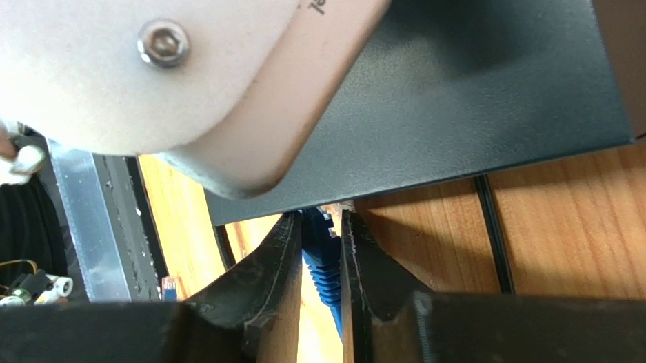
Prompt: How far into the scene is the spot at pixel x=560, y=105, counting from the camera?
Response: ~6.4 cm

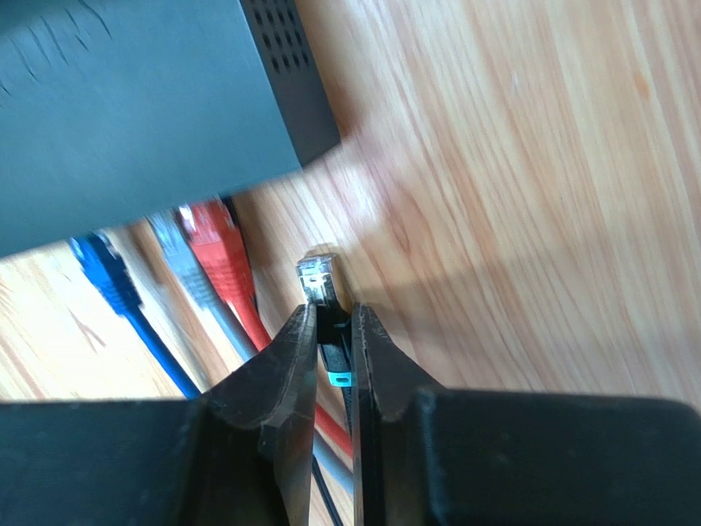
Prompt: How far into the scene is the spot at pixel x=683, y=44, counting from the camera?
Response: ~9.4 cm

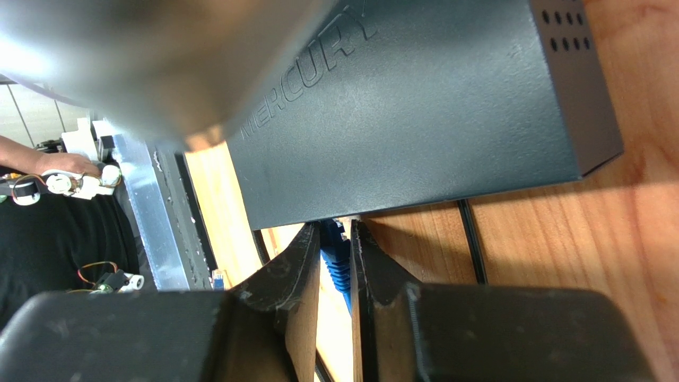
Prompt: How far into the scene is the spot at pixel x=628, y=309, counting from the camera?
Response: ~7.9 cm

